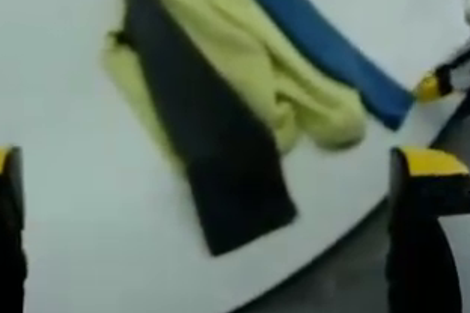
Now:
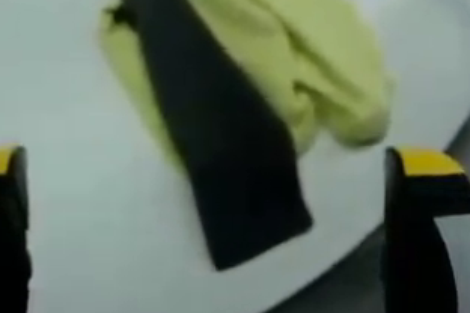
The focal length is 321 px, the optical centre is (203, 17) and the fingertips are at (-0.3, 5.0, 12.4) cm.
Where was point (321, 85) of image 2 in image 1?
[300, 95]
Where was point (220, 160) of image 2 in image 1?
[214, 161]
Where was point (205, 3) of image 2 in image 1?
[195, 28]
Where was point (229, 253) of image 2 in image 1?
[223, 241]
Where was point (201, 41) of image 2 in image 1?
[193, 60]
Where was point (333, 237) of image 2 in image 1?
[320, 226]
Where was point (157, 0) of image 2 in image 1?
[153, 27]
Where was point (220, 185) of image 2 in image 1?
[214, 180]
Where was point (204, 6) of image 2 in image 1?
[194, 31]
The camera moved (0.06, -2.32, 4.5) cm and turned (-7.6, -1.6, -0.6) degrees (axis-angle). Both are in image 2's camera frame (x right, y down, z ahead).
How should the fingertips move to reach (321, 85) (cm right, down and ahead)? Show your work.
Match in image 1: (300, 95)
Lens distortion: small
Corrected for the turn = (300, 95) rotated by (7.6, 1.6, 0.6) degrees = (307, 53)
Parallax in y = 53 - 85 = -32 px
Pixels from centre = 53 - 17 = 36 px
Depth = (focal length * move down - pixels from centre * move ahead) / parallax = (321 * (-2.32) - 36 * 4.5) / (-32) = (-744.72 - 162) / (-32) = -906.72 / (-32) = 28.3 cm
Right of the camera: about 11.2 cm
Down from the camera: about 6.4 cm
From the fingertips = (right, down, depth) - fingertips = (11.2, 6.4, 28.3) - (-0.3, 5.0, 12.4) = (11.5, 1.4, 15.9) cm
Would the fingertips close on that exact spot? no
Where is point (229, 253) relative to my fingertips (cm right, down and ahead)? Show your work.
Match in image 1: (223, 241)
Lens distortion: too large to triangulate
Estimated depth: about 18.9 cm
Right of the camera: about 1.9 cm
Down from the camera: about 17.5 cm
From the fingertips = (right, down, depth) - fingertips = (1.9, 17.5, 18.9) - (-0.3, 5.0, 12.4) = (2.2, 12.5, 6.5) cm
Would the fingertips close on that exact spot? no
